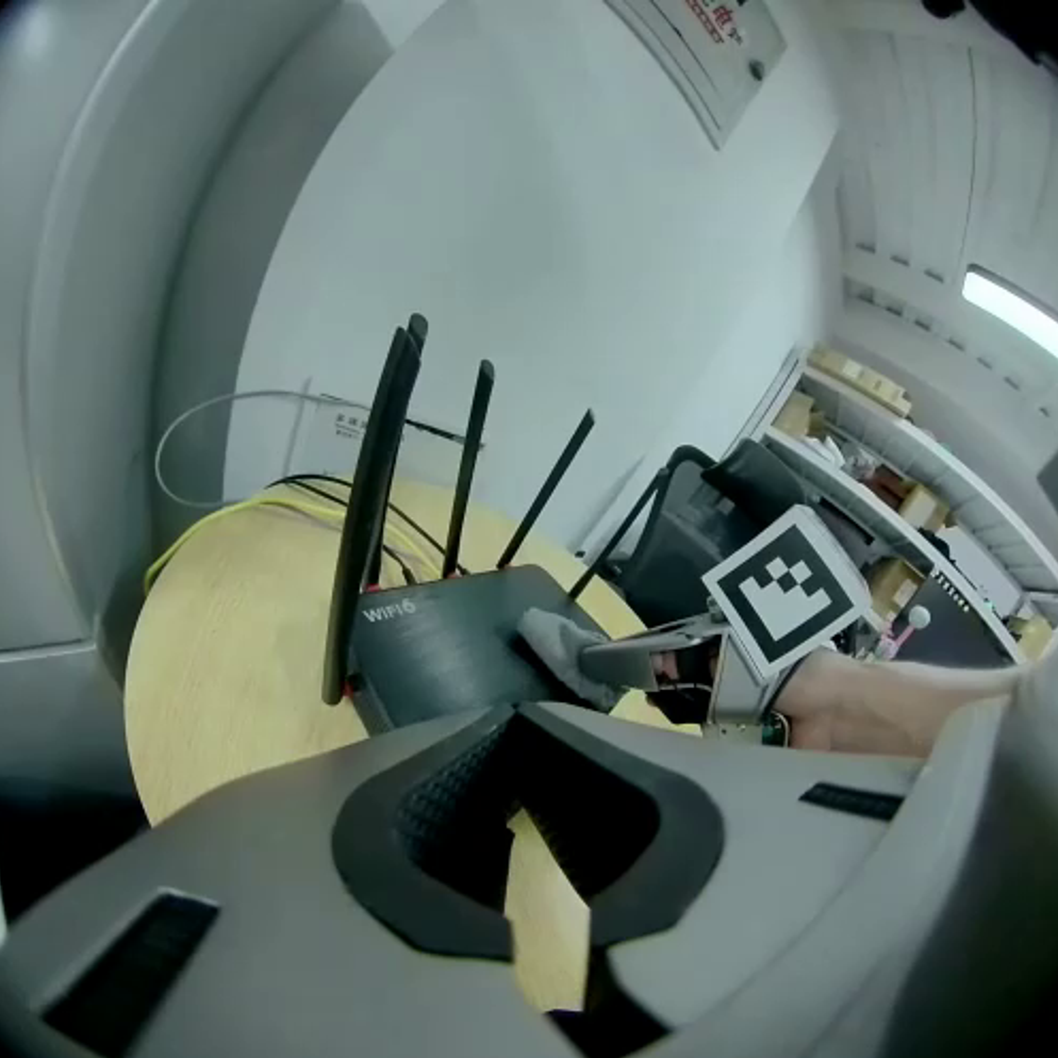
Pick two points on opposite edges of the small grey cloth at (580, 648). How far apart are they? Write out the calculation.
True size ≈ 4.8 cm
Endpoints: (555, 674), (595, 633)
Size in pixels = √((595 - 555)² + (674 - 633)²) = 57 px
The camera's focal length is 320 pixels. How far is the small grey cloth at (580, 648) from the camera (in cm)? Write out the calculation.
Depth = focal length · true size / size in pixels = 320 · 4.8 / 57 = 26.9 cm
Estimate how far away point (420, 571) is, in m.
0.333
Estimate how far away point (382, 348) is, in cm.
39.1
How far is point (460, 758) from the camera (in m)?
0.073
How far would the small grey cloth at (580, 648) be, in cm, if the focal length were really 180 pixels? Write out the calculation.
Depth = focal length · true size / size in pixels = 180 · 4.8 / 57 = 15.2 cm
